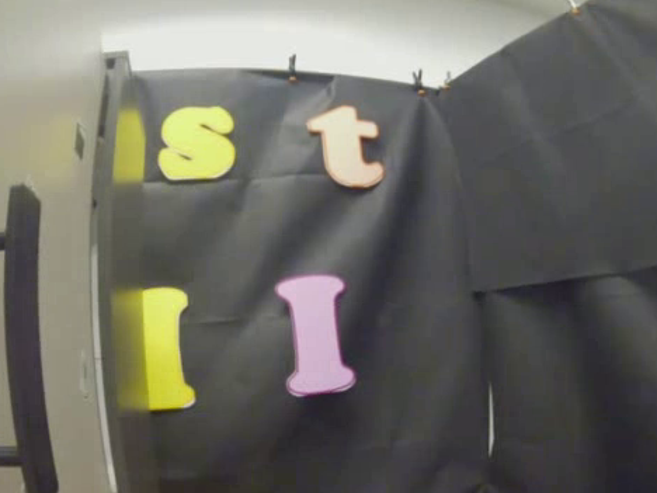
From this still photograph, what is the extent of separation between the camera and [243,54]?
124.2 cm

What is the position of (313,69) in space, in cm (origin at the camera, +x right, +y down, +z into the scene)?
(-2.8, -60.7, 126.7)

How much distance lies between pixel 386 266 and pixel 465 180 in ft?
1.15

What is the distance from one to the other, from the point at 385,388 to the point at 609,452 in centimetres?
54.2

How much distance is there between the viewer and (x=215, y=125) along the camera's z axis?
1122mm

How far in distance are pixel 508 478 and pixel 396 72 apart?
51.88 inches

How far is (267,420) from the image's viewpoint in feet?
3.05

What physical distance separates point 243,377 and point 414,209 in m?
0.63

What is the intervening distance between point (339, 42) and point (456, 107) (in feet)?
1.44

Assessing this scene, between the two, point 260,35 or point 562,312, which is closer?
point 562,312

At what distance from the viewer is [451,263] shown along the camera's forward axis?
110.7cm

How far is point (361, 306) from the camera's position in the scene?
1.03m

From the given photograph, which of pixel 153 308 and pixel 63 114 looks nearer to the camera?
pixel 63 114

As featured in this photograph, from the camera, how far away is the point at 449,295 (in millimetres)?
1082

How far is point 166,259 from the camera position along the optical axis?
1.00 m

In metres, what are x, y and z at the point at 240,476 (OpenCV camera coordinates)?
(-0.193, 0.585, 0.882)

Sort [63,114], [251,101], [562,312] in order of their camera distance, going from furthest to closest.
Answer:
[251,101]
[562,312]
[63,114]

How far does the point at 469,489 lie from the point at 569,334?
525 millimetres

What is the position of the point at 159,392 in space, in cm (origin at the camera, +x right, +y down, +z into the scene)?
(-37.7, 35.9, 90.3)

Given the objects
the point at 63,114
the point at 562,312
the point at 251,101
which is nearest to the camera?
the point at 63,114

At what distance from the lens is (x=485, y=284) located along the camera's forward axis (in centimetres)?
107.2

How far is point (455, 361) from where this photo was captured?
40.82 inches

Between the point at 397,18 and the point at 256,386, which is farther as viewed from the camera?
the point at 397,18
